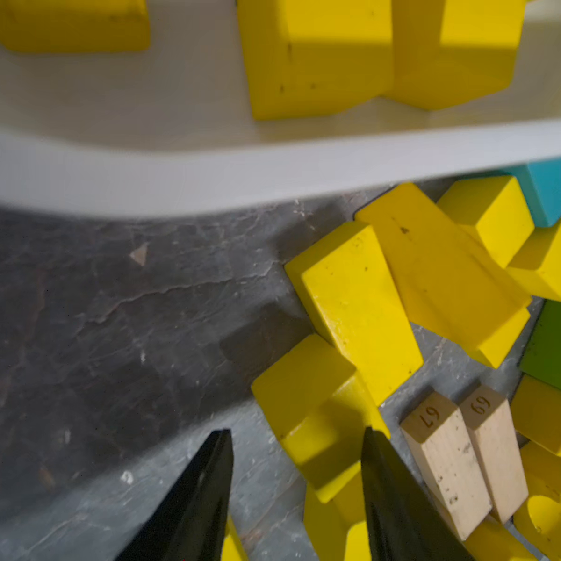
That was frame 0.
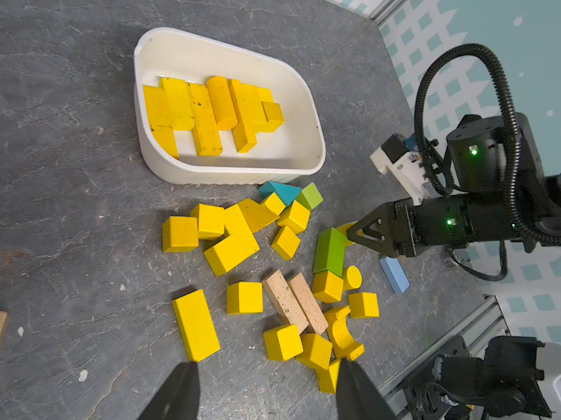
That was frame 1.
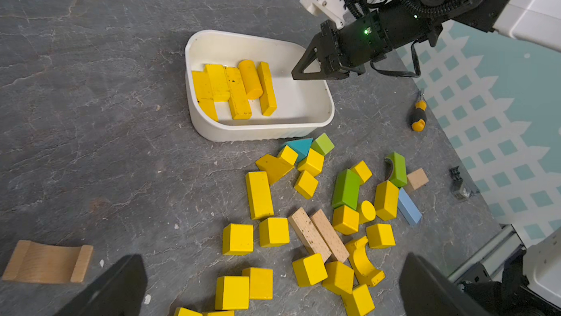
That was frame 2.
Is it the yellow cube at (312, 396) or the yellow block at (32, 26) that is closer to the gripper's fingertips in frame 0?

The yellow cube.

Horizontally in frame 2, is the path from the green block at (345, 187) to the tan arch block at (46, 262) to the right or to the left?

Left.

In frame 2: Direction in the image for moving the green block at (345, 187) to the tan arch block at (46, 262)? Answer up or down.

Down.

